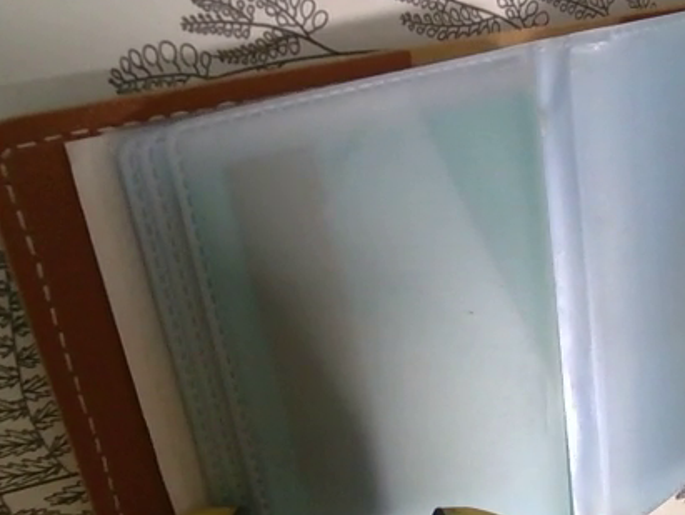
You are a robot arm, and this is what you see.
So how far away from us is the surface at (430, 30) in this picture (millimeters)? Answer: 102 millimeters
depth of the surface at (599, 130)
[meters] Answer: 0.107 meters
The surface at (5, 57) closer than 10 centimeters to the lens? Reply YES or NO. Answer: YES
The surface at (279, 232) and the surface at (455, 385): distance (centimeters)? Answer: 3.8 centimeters
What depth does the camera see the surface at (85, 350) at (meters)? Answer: 0.080 meters
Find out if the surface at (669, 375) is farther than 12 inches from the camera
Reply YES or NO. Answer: NO
